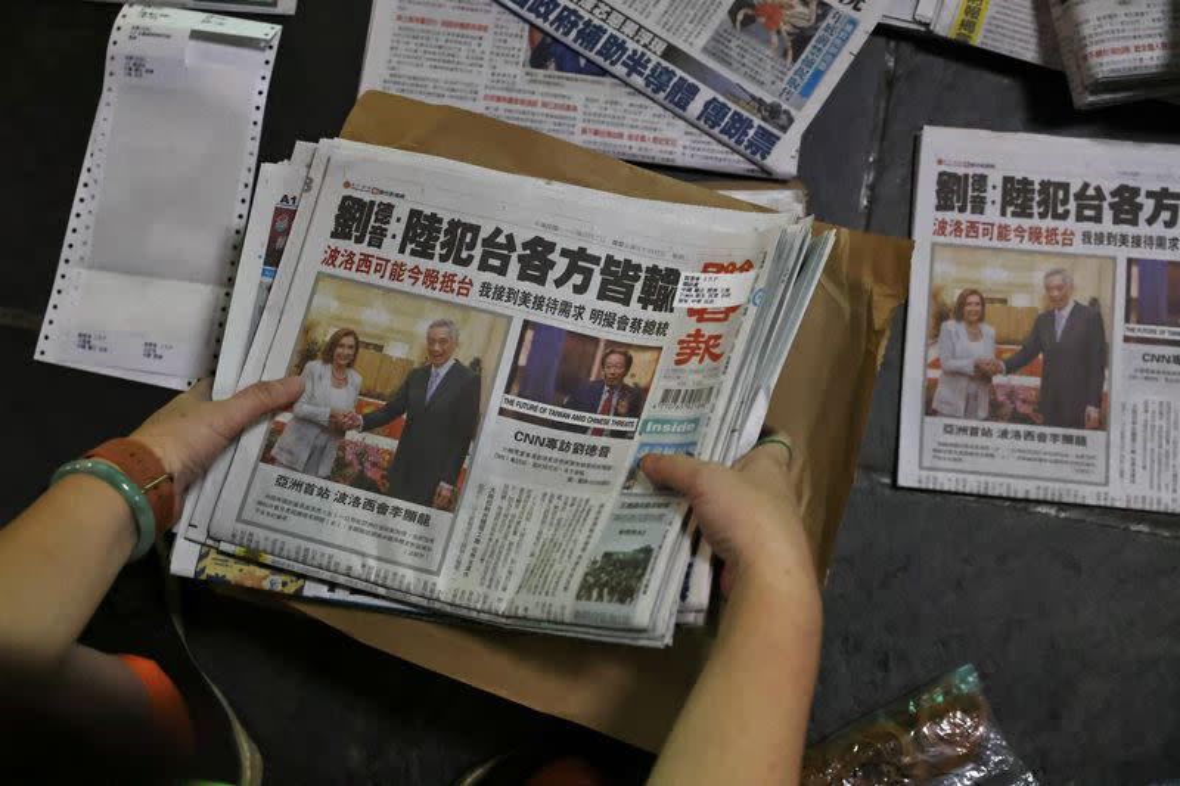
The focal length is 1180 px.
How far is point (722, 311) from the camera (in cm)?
73.8
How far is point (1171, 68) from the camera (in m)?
0.834
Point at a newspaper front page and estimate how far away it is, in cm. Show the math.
Position in the image: (232, 359)
Edge pixels: (214, 394), (758, 425)
Size in pixels = sqrt((758 - 214)^2 + (425 - 394)^2) = 545 px
Actual size: about 35.0 cm
Distance from the camera = focal length * actual size / size in pixels = 1180 * 35.0 / 545 = 75.8 cm
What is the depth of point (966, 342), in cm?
86.3
